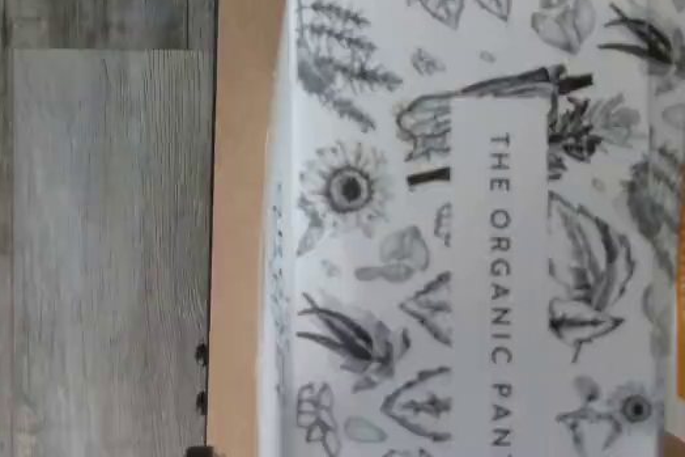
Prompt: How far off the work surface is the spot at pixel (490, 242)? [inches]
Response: Around 7.4 in

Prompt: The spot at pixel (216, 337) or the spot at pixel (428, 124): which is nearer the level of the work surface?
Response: The spot at pixel (216, 337)

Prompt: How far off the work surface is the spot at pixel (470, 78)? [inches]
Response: Around 7.3 in

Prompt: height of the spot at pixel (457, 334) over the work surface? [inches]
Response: Around 7.4 in

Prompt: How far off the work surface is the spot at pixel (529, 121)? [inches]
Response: Around 7.3 in

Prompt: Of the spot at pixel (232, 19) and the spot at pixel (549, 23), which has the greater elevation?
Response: The spot at pixel (549, 23)

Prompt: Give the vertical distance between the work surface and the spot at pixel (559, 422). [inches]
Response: Around 7.5 in

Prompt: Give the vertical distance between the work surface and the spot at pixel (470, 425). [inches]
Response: Around 7.4 in

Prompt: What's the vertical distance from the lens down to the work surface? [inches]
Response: Around 12.0 in

